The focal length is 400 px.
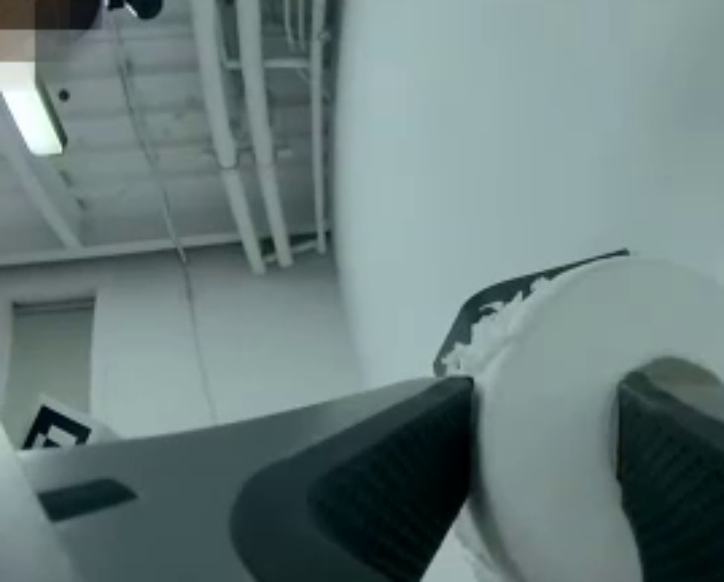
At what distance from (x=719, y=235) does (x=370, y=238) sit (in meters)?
1.061

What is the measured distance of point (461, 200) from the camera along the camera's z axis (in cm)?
43.3

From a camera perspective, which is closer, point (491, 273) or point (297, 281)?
point (491, 273)

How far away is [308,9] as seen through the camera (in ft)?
4.766

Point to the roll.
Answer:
(569,489)

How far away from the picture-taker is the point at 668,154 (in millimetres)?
147

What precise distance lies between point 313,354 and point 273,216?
82.1 centimetres

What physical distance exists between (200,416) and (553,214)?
2.515 meters

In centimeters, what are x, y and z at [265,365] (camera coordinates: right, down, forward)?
(-56.4, 42.9, 259.4)

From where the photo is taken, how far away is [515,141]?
295 millimetres

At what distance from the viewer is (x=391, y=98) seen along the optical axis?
0.699 m

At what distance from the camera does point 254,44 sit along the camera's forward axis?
147.4 cm

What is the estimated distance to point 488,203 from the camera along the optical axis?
1.200ft

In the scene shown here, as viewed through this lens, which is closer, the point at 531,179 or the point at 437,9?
the point at 531,179

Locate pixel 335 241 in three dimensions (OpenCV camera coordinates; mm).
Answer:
(-170, -302, 2656)

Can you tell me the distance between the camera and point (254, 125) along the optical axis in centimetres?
184.1

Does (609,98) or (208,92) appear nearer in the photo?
(609,98)

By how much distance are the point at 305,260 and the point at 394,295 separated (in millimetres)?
2097
